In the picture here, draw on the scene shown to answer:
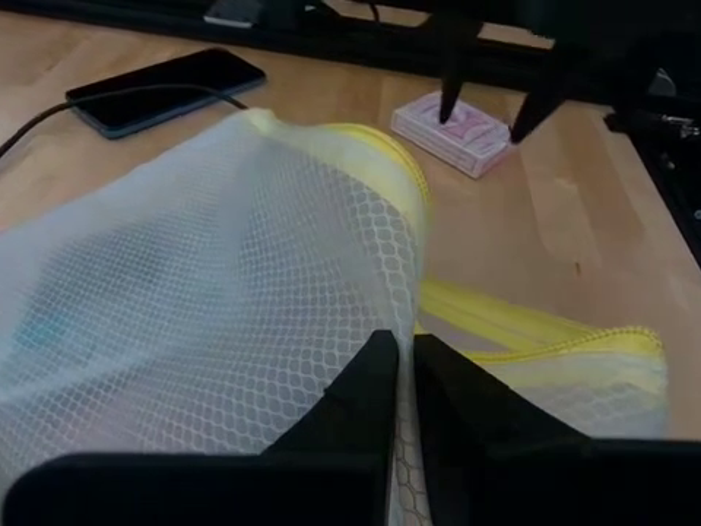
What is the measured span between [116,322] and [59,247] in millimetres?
68

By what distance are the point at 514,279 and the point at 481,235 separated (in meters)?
0.044

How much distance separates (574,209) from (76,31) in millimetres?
527

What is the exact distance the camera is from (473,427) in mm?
61

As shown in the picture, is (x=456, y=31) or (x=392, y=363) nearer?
(x=392, y=363)

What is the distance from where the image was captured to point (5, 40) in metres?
0.468

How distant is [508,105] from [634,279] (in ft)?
0.765

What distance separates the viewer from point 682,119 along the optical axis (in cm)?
50.9

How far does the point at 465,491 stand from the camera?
2.49 inches

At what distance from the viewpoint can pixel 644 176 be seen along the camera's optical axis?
0.424 metres

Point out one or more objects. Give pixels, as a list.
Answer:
- mesh pouch (200, 278)

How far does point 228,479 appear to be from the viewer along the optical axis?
0.034m

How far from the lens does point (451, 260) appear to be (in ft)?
1.057

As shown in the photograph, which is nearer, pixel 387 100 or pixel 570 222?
pixel 570 222

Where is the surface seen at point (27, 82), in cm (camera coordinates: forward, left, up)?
(42.0, 29.1, 16.2)

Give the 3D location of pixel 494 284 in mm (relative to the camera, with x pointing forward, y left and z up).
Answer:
(313, -95, -14)

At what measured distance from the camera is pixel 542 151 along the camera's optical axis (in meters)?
0.433

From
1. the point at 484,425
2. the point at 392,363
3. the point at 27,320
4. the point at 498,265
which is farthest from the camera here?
the point at 498,265
